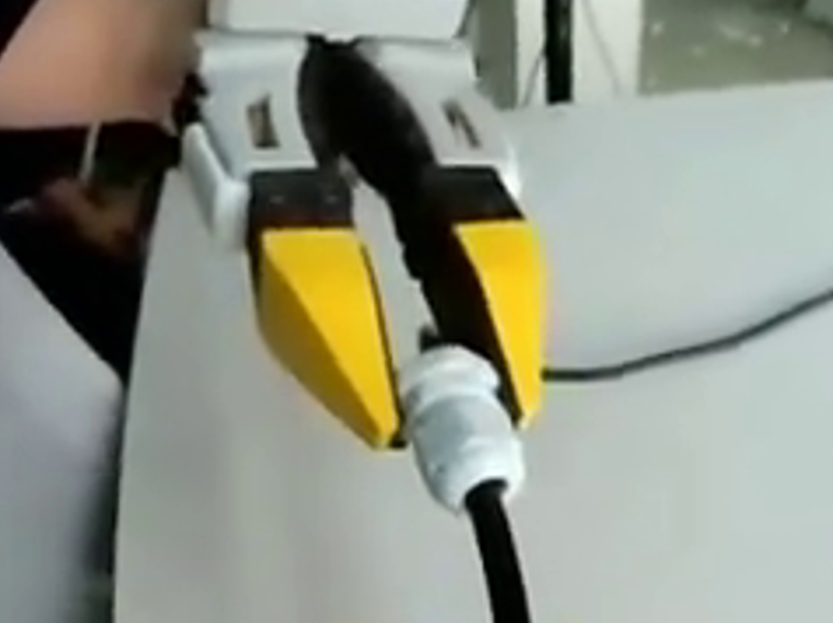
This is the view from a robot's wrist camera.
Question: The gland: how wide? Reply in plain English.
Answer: To grasp the gland, the gripper must open about 0.8 in.

